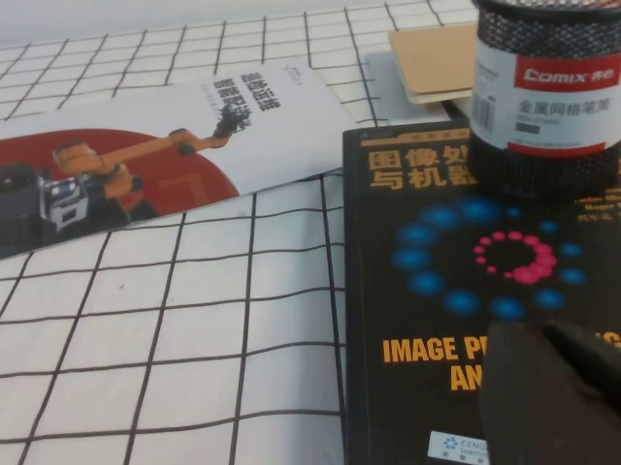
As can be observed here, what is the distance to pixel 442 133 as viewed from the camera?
0.382 metres

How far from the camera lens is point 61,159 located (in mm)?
474

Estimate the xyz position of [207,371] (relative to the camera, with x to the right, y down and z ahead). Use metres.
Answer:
(-0.052, 0.066, 0.291)

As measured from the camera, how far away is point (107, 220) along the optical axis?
402 mm

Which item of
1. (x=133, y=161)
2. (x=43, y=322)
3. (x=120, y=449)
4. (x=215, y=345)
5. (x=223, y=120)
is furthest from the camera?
(x=223, y=120)

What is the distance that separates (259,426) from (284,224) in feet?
0.489

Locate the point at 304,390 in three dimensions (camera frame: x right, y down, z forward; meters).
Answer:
(-0.004, 0.071, 0.275)

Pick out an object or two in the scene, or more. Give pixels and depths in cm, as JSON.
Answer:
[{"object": "textbook", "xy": [427, 291], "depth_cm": 27.0}, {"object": "pen holder", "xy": [545, 88], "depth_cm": 27.8}]

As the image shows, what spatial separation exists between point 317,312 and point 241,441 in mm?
81

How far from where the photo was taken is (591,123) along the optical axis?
0.936 ft

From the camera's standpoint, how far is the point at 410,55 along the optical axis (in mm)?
504

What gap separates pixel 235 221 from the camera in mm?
387

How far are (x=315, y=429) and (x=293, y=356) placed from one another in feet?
0.141

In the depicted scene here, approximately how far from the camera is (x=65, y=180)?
1.468 ft

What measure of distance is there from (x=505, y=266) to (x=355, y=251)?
2.86 inches

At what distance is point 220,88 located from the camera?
0.547 meters

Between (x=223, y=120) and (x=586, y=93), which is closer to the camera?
(x=586, y=93)

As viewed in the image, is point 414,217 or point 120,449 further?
point 414,217
